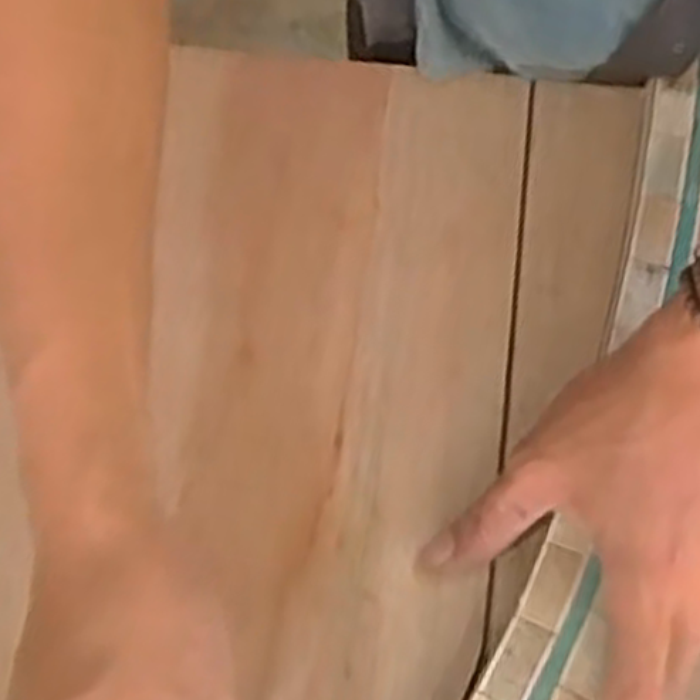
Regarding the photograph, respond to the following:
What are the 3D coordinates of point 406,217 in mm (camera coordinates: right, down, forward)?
(26, -60, 496)

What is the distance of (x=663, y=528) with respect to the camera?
1.226ft

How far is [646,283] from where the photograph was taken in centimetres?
43.9

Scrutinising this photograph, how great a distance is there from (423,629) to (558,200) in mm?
198

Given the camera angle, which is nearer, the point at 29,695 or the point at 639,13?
the point at 29,695

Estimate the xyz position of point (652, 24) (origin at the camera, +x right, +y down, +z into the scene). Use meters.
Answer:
(0.113, -0.122, 0.404)

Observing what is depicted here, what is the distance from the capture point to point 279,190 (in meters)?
0.499

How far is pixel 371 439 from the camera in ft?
1.516

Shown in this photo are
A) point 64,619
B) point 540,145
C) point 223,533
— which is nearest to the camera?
point 64,619

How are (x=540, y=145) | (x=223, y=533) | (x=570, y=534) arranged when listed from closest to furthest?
(x=570, y=534), (x=223, y=533), (x=540, y=145)

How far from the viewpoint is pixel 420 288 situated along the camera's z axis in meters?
0.483

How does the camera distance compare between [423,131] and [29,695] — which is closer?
[29,695]

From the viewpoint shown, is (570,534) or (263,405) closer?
(570,534)

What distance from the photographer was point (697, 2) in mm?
386

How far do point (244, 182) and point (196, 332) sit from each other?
0.240ft

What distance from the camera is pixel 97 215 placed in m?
0.349

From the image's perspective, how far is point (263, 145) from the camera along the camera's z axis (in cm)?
50.5

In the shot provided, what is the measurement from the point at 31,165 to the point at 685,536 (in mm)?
245

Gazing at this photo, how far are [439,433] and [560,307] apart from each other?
7.7 centimetres

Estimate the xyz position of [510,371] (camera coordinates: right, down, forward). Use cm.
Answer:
(6.9, 0.9, 46.6)

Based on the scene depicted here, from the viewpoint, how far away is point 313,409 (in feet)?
1.537

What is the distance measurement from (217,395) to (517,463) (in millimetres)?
139

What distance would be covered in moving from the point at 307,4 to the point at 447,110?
1184 millimetres
